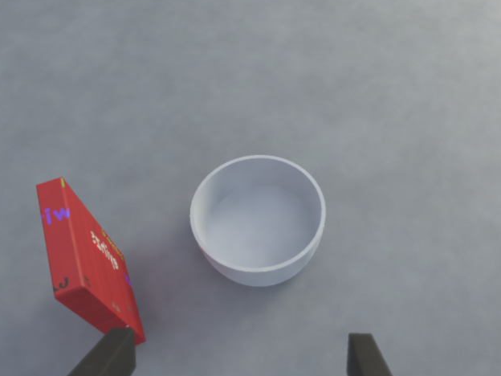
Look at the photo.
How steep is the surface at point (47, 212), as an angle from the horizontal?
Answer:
0 deg.
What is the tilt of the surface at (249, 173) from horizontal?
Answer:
84 deg.
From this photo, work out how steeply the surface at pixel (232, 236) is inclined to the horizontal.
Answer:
0 deg.
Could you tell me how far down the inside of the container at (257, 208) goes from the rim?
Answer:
26 millimetres.
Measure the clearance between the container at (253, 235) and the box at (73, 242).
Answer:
44 millimetres.
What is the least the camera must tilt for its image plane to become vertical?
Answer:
56 deg.
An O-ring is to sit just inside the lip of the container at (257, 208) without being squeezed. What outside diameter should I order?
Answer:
72 millimetres.
